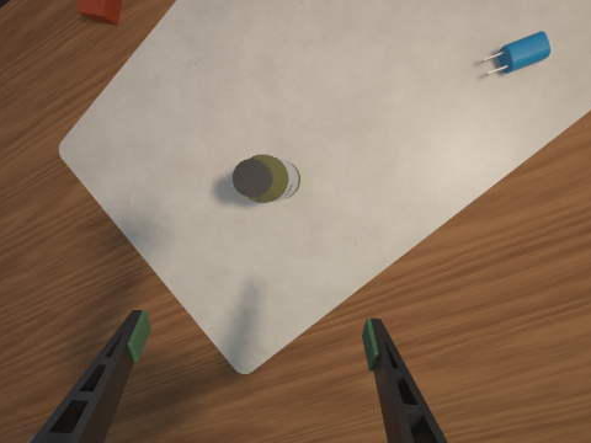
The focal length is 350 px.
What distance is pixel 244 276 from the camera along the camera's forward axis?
0.41 meters

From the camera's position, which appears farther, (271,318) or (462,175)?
(271,318)

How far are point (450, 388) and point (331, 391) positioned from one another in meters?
0.12

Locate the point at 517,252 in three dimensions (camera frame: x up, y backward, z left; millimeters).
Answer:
(-31, -355, -215)

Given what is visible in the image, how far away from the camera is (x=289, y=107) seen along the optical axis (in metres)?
0.38

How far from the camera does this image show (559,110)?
336 millimetres

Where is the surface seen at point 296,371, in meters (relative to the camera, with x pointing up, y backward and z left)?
(-0.174, -0.407, 0.000)

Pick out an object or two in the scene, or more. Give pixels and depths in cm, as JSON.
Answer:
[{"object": "plug", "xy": [522, 53], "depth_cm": 31.6}, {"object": "bottle", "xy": [262, 179], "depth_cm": 27.1}]

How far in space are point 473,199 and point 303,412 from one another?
0.987 ft

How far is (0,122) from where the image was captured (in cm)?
44.3

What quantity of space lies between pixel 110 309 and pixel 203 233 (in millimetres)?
171

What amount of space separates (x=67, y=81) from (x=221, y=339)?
0.37 metres

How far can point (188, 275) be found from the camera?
16.43 inches

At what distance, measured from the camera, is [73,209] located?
43.7cm

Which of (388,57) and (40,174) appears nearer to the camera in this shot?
(388,57)

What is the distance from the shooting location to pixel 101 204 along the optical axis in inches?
16.86

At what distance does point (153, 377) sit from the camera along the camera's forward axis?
441 millimetres
